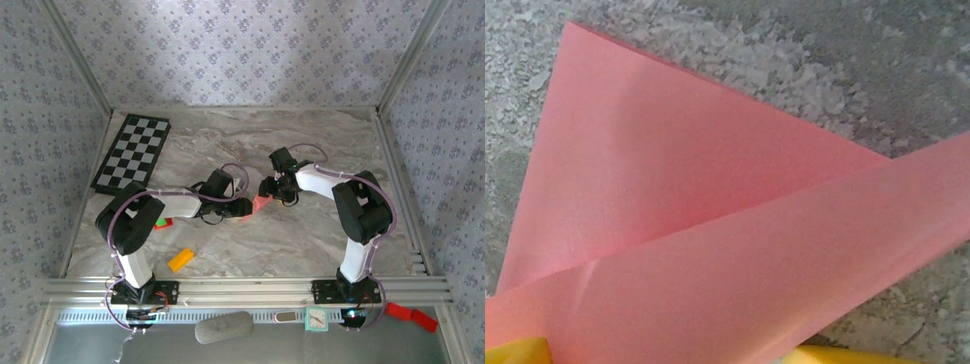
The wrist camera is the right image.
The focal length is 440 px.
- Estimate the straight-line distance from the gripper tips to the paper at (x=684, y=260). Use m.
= 0.025
